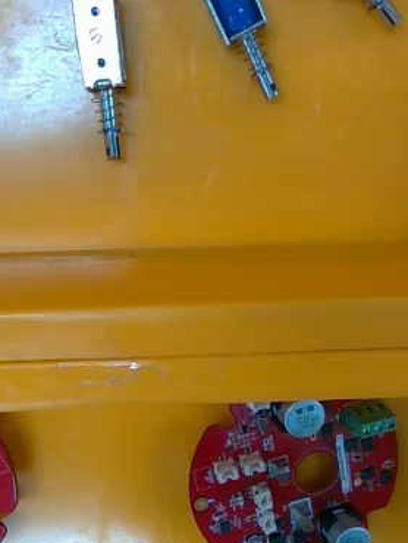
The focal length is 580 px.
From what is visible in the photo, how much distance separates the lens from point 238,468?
0.23m

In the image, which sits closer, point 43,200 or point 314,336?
point 314,336

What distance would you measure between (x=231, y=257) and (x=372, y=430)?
8.8 centimetres

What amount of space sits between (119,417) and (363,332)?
114 millimetres

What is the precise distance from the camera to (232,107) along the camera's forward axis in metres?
0.21

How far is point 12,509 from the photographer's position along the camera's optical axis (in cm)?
22.4

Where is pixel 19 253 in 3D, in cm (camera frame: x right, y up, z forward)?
(-7.0, 0.7, 21.8)

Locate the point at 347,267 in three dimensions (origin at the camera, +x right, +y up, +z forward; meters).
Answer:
(0.048, 0.001, 0.197)

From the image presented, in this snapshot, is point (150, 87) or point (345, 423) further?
point (345, 423)

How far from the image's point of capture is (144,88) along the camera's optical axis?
20.9cm

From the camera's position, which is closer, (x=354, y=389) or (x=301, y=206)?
(x=354, y=389)

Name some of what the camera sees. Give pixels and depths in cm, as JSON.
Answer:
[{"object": "round red circuit board", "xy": [295, 487], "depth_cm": 23.3}]

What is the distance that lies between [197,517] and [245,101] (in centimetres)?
16.2

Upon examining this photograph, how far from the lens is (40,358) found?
16.1 centimetres

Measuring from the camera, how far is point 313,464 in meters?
0.24

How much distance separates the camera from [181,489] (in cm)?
24.1

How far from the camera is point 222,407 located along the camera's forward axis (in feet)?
0.77

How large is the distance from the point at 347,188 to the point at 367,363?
7.9 cm
